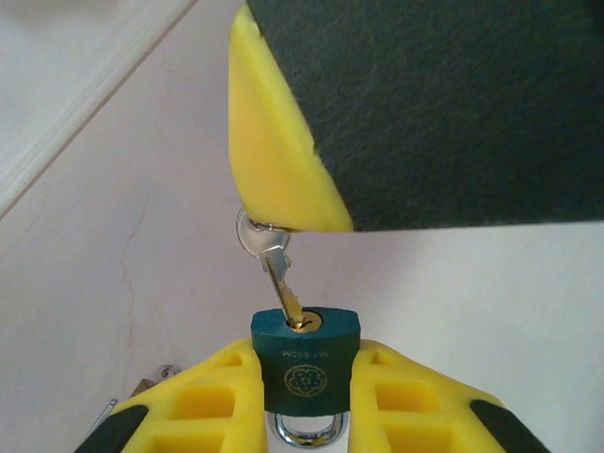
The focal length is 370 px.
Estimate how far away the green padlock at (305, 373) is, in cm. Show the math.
Real size ~ 2.5 cm
Edges: (305, 308), (305, 416)
Size in pixels = 416 - 308 = 108 px
Distance = focal length * real size / size in pixels = 370 * 2.5 / 108 = 8.6 cm
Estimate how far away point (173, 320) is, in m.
0.290
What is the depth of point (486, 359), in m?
0.200
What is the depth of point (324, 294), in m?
0.254
